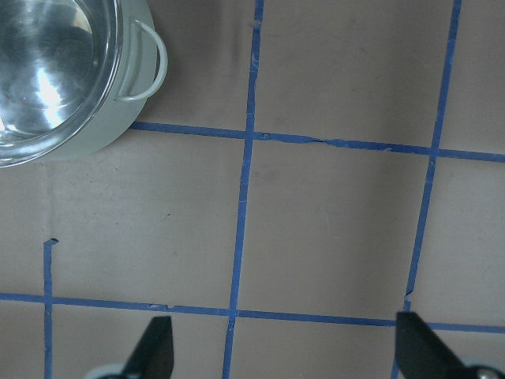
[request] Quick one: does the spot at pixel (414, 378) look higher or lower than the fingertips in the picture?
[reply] Lower.
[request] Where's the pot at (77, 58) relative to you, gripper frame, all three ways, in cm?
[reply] Left: 20.2 cm, then up: 17.1 cm, then forward: 25.2 cm.
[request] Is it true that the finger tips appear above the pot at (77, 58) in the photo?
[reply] No.
